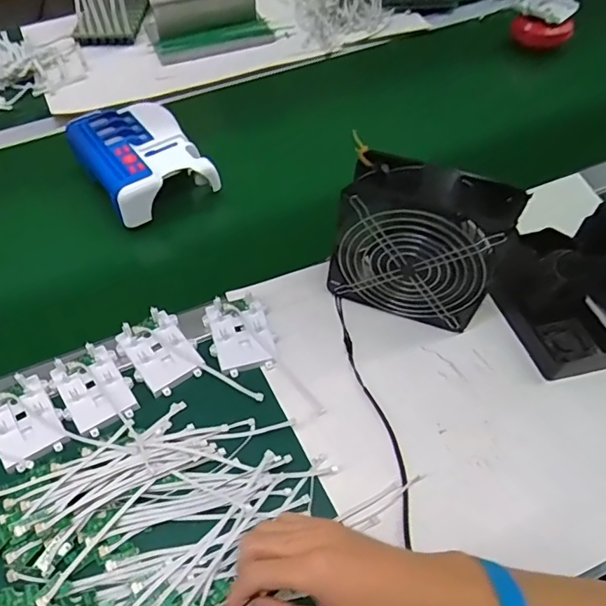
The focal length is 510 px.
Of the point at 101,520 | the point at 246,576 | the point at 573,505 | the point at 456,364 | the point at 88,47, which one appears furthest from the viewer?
the point at 88,47

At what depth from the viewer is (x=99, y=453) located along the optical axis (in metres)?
0.43

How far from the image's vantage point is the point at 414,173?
1.590ft

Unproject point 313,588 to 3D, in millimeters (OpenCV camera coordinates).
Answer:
(7, 177, 296)

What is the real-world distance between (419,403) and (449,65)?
4.145 ft

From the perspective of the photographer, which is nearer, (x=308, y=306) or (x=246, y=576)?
(x=246, y=576)

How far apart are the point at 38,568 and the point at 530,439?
1.446 ft

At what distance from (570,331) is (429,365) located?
13.9 centimetres

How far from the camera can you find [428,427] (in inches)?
18.87

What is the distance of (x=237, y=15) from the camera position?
922 millimetres

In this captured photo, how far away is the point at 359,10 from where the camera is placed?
0.94 metres

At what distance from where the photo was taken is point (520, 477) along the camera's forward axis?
454 mm

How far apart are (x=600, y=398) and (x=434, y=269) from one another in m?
0.20

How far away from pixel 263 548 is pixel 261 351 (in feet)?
0.72

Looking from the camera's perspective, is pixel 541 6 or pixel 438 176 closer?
pixel 438 176

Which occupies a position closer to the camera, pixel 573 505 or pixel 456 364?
pixel 573 505

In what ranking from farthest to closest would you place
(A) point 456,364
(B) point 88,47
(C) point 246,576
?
(B) point 88,47 > (A) point 456,364 > (C) point 246,576

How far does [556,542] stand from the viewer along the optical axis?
1.394ft

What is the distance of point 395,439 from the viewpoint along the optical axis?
46.9 cm

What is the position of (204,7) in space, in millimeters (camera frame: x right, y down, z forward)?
(-169, -483, 907)

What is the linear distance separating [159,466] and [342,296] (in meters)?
0.27

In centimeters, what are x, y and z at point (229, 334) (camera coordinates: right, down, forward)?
(-7.7, 3.5, 52.0)

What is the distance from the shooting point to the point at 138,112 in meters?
0.69
